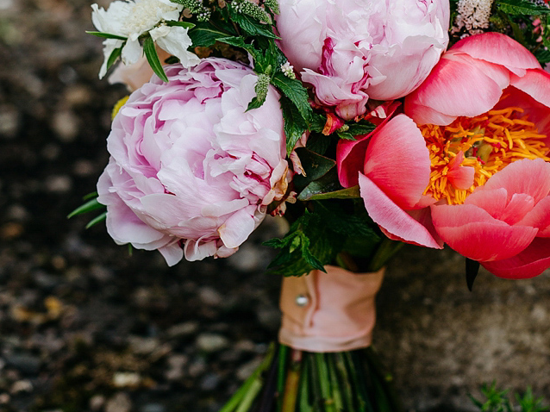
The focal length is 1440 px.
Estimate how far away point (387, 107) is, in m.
0.694
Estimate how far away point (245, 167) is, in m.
0.659
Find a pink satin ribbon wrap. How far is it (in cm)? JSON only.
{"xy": [328, 309], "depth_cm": 79.9}
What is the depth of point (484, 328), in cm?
92.7
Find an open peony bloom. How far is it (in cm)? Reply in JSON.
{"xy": [480, 162], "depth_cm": 70.4}
